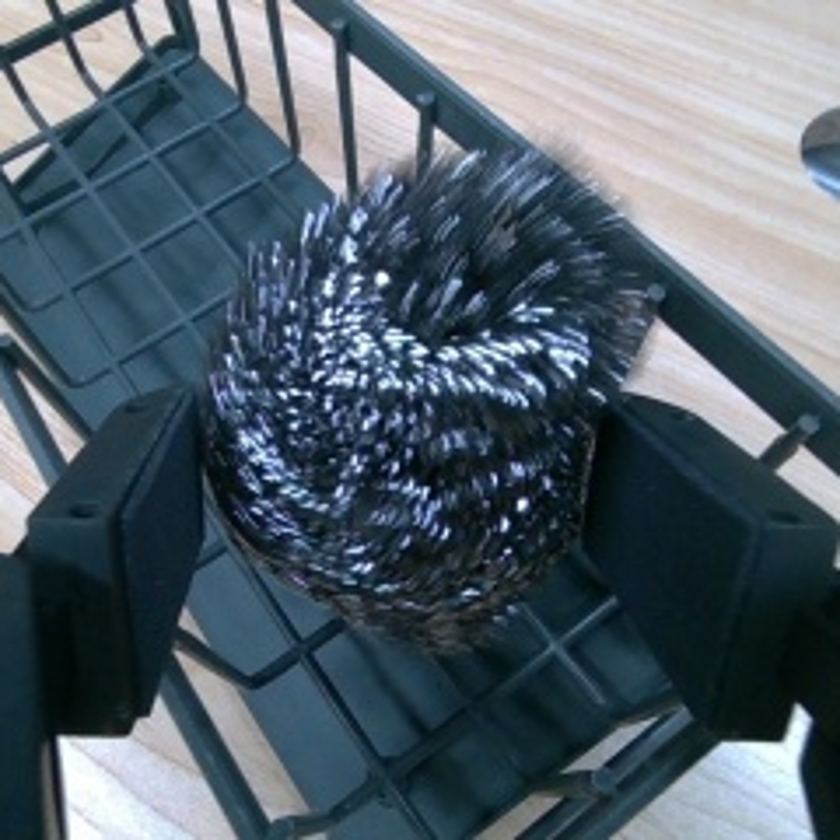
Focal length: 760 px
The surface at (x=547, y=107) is 0 centimetres above the table.
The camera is 19 centimetres above the table.
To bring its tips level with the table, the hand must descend 9 centimetres.
